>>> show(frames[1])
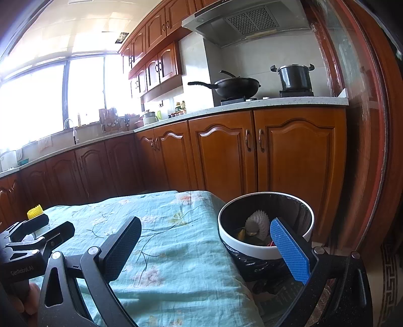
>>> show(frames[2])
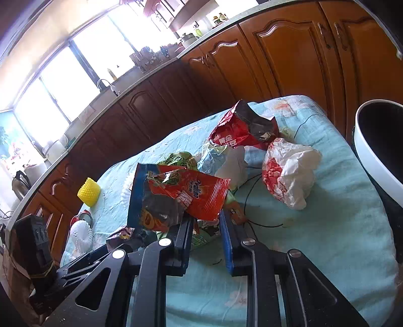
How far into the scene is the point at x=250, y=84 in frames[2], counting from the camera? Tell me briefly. 79.0 cm.
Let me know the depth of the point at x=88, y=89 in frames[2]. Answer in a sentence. That's 122.6 cm.
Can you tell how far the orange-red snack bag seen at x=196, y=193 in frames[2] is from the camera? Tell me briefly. 10.9 cm, roughly.
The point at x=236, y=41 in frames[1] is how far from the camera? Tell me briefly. Roughly 94.6 cm.
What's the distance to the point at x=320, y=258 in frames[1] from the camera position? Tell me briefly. Roughly 5.4 cm from the viewpoint.
